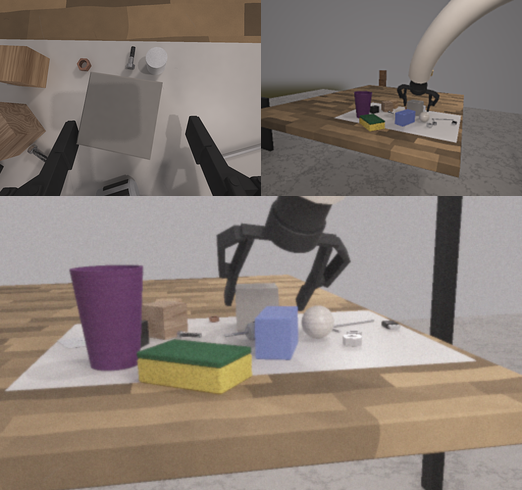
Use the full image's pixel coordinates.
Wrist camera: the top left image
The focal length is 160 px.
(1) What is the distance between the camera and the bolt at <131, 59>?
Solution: 172 millimetres
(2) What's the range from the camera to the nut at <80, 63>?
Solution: 184 millimetres
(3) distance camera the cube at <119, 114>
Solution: 118 millimetres
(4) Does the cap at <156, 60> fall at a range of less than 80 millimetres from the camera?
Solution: No
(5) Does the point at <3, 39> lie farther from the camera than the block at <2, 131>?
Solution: Yes
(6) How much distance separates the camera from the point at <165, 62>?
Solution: 147 millimetres
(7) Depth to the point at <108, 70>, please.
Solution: 182 millimetres
